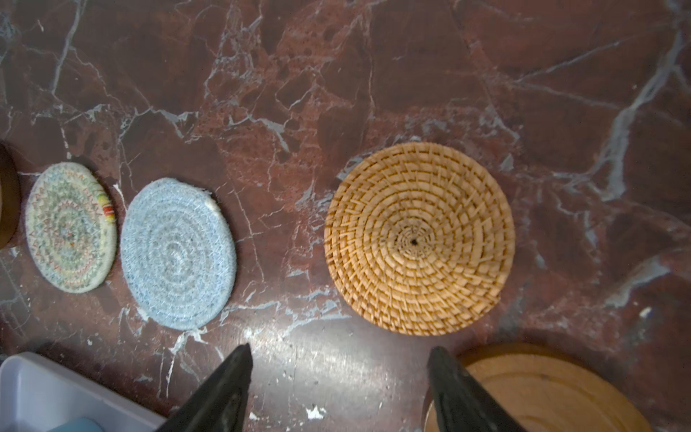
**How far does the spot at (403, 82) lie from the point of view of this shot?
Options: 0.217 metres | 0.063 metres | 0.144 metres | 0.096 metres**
0.144 metres

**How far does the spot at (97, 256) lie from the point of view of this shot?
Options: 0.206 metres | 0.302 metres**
0.206 metres

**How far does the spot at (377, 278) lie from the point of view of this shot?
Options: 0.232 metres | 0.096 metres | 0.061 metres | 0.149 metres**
0.149 metres

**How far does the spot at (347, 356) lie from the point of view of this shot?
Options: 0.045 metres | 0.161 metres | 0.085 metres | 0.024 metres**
0.161 metres

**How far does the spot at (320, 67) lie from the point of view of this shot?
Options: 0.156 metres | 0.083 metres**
0.156 metres

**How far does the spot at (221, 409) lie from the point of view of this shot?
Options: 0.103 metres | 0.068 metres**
0.068 metres

